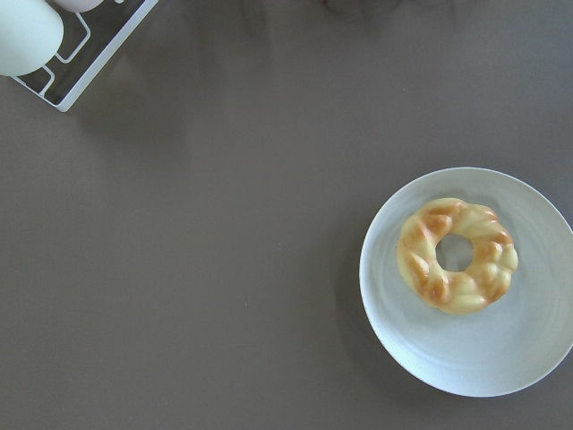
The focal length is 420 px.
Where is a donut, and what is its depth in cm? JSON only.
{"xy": [458, 293], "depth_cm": 35.6}
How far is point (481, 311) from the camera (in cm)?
37.7
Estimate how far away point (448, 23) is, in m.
0.434
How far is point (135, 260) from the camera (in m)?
0.399
